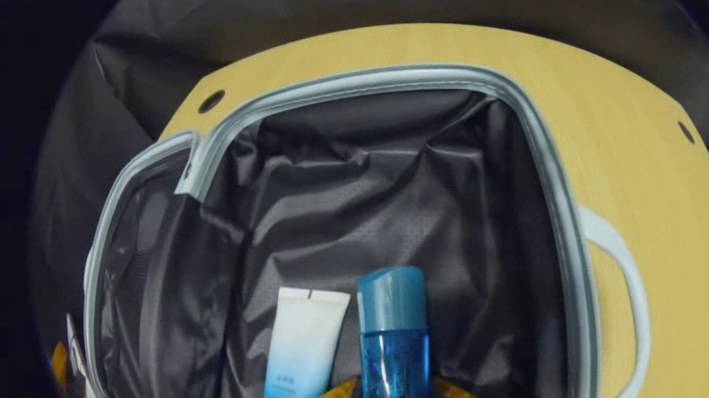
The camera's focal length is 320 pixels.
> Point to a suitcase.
column 549, row 184
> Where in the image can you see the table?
column 645, row 184
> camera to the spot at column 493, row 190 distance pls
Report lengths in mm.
around 185 millimetres
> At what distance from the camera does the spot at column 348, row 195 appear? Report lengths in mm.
around 223 millimetres
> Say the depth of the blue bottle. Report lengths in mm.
around 109 millimetres
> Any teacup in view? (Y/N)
N
